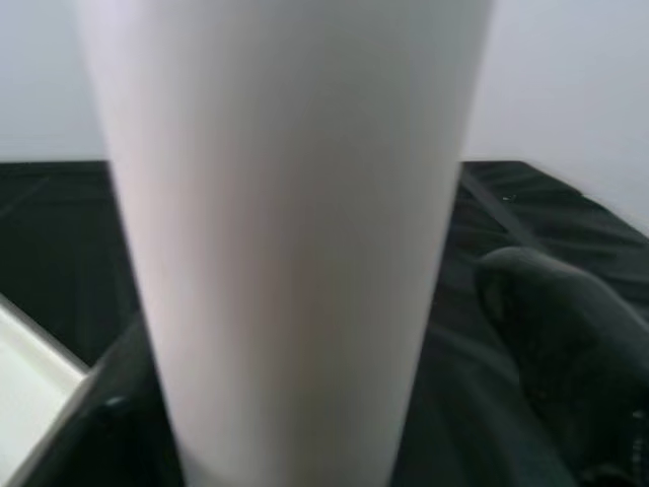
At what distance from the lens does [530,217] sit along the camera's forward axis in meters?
0.385

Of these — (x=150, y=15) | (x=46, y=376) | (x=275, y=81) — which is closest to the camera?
(x=275, y=81)

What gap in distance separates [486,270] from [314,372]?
47 mm

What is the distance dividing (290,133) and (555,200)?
0.441 m

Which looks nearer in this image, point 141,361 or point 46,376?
point 141,361

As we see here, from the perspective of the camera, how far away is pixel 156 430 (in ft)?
0.199

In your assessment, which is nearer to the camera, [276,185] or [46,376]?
[276,185]

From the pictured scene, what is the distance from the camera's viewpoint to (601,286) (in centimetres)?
7.1

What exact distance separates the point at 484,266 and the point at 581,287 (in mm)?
23

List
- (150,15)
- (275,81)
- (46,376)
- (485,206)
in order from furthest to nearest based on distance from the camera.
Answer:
1. (485,206)
2. (46,376)
3. (150,15)
4. (275,81)

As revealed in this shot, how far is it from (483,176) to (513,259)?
14.26 inches

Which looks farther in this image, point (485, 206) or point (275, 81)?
point (485, 206)

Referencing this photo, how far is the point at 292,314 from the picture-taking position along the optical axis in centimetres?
5.6

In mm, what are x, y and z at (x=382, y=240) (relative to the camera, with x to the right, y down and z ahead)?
(8, 0, 58)

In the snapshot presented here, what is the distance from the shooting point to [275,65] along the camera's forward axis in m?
0.045

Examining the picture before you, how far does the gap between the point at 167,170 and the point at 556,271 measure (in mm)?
68

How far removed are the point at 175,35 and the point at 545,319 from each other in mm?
75

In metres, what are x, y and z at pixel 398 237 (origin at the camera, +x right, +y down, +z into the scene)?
(0.011, 0.000, 0.061)

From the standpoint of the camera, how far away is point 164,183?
0.158 ft

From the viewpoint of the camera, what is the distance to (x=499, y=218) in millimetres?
372

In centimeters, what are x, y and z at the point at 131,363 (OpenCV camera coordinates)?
(-2.9, 1.9, 6.2)

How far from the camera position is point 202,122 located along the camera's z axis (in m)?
0.043

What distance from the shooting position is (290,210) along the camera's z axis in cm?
5.0
